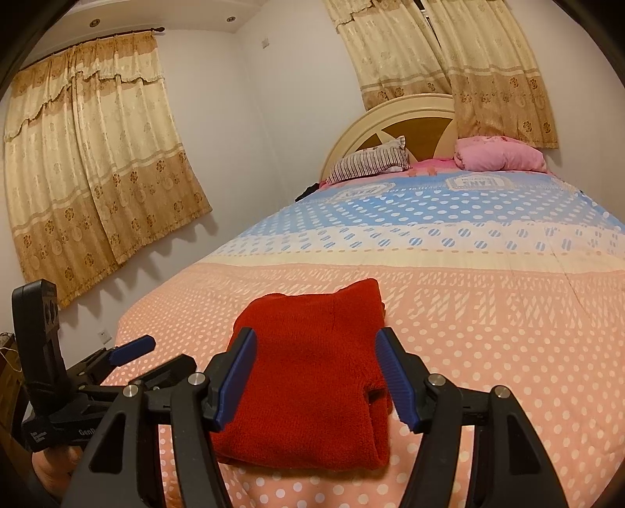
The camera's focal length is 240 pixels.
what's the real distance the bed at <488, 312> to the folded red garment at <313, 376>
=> 9.7 inches
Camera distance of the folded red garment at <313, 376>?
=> 7.9 inches
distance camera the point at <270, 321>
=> 11.3 inches
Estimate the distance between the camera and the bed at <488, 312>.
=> 10.3 inches
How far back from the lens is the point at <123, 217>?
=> 46.1 inches
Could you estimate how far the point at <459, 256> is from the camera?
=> 15.9 inches
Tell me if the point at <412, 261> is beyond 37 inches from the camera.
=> no
